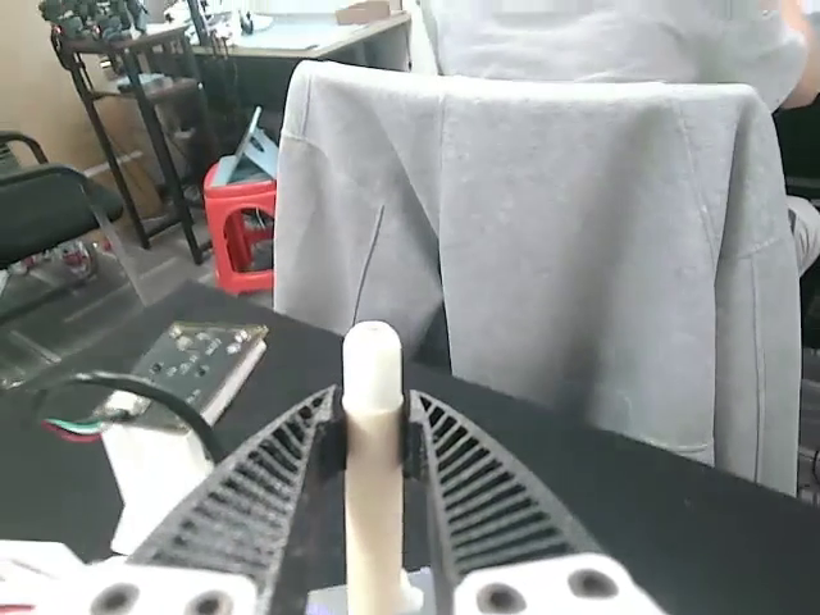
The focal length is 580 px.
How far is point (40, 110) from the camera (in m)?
1.860
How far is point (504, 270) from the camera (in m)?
0.562
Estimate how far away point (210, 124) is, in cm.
179.0
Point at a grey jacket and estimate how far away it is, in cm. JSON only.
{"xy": [577, 231], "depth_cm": 51.6}
